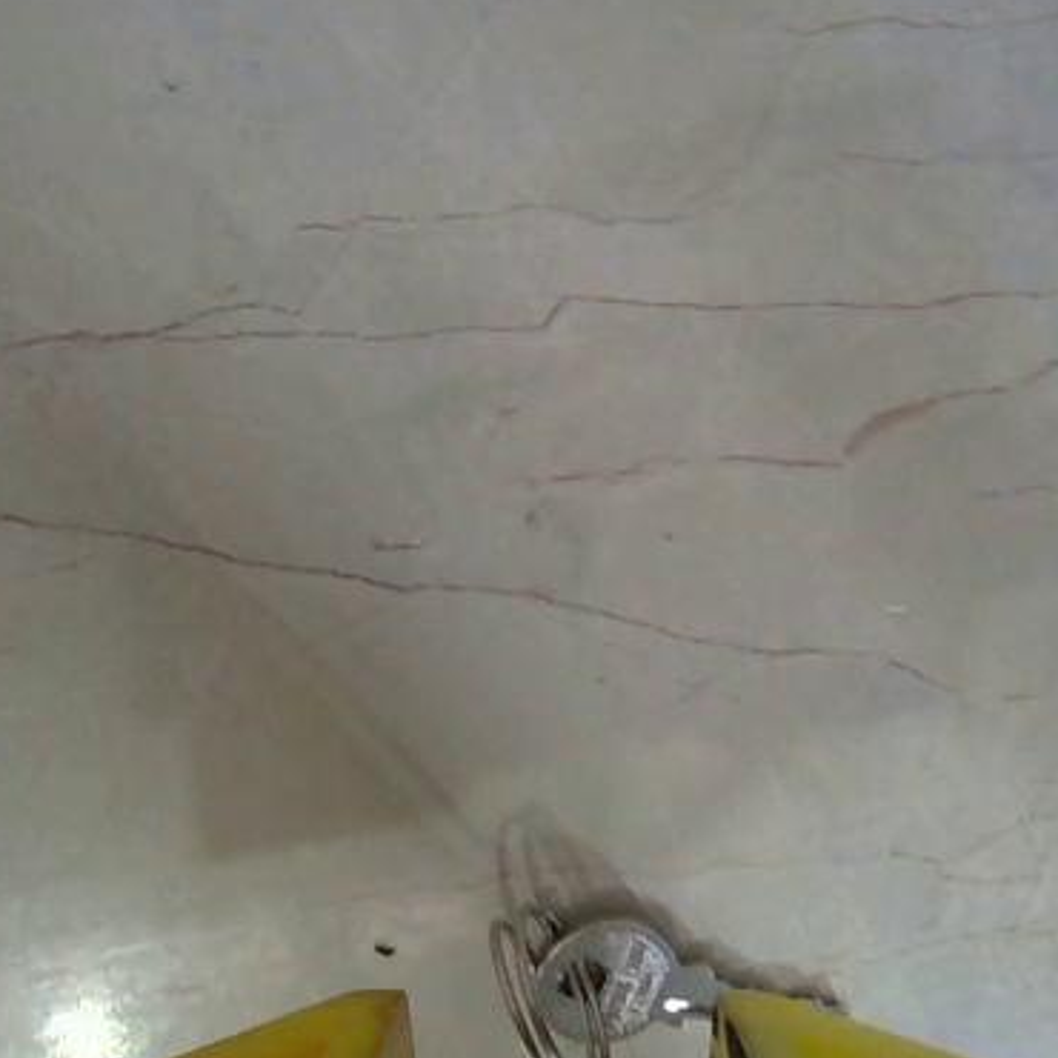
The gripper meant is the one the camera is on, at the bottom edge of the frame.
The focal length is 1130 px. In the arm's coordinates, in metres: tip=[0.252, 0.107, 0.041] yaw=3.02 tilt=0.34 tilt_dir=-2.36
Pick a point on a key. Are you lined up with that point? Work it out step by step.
Key: pixel (613, 976)
Going straight down, the gripper lands at: (498, 893)
Gap right in the image: about 0.013 m
Gap up in the image: about -0.011 m
Image right, in the arm's axes = (cos(yaw), sin(yaw)) = (cos(3.02), sin(3.02)) = (-0.993, 0.121)
Image up, in the arm's axes = (-sin(yaw), cos(yaw)) = (-0.121, -0.993)
Move = gap right * image right + gap up * image up = 0.013 * (-0.993, 0.121) + (-0.011) * (-0.121, -0.993) = (-0.012, 0.012) m
New position = tip + move = (0.252, 0.107) + (-0.012, 0.012) = (0.240, 0.119) m
Distance to move = sqrt((-0.012)^2 + 0.012^2) = 0.017 m
Lined up (within 0.02 m)? 0.017 < 0.02, so yes
